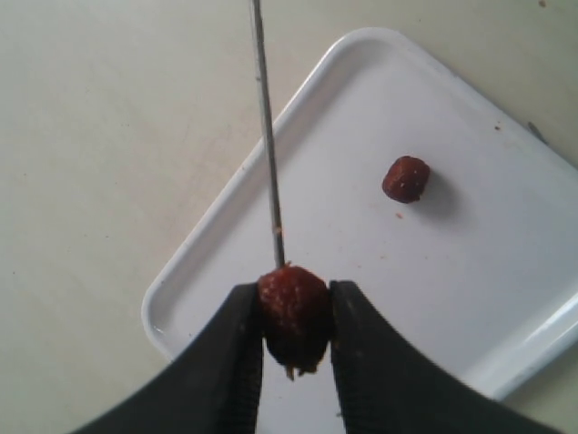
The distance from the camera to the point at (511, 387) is 24.4 centimetres.
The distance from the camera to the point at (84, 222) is 34.2 centimetres.
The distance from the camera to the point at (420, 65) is 23.4 centimetres.
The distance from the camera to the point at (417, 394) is 6.9 centimetres.
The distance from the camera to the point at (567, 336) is 22.9 centimetres.
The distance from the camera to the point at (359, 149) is 25.7 centimetres.
